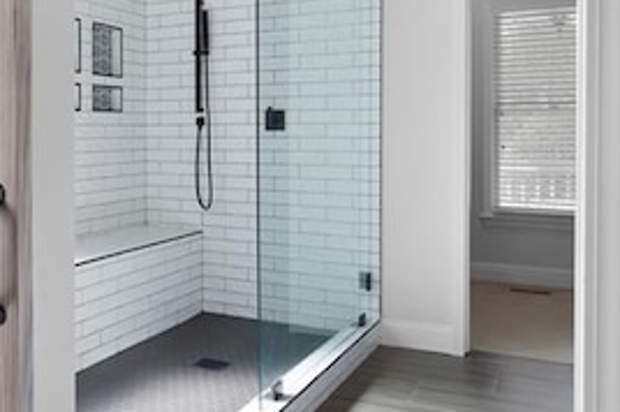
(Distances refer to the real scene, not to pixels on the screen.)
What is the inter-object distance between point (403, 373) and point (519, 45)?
3.31 metres

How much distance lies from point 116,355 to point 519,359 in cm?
198

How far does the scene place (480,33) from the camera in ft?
20.5

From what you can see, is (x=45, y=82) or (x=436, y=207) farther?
(x=436, y=207)

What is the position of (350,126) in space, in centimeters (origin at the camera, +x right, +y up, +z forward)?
(18, 39, 382)

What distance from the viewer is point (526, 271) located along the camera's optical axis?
6330 mm

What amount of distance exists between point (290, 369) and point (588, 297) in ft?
7.79

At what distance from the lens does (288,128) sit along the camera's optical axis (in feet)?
10.6

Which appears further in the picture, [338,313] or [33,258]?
[338,313]

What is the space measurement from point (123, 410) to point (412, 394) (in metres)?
1.26

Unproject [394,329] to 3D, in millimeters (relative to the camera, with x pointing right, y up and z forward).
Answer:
(400, -627, 4217)

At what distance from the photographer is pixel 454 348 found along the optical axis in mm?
4124

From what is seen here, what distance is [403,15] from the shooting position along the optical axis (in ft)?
13.2

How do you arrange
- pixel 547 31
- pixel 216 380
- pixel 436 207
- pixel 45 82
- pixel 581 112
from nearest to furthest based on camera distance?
pixel 581 112 → pixel 45 82 → pixel 216 380 → pixel 436 207 → pixel 547 31

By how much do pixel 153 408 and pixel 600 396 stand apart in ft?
7.75

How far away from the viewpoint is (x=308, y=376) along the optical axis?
3.32 meters

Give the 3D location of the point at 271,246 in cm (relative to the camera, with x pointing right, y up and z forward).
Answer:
(-17, -16, 321)

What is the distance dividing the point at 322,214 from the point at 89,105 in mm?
1502

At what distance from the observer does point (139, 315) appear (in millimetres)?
3942

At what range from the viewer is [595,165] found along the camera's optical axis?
96 centimetres

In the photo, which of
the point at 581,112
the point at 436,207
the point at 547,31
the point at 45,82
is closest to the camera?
the point at 581,112

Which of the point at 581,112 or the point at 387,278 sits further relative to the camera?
the point at 387,278

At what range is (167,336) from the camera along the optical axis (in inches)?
162
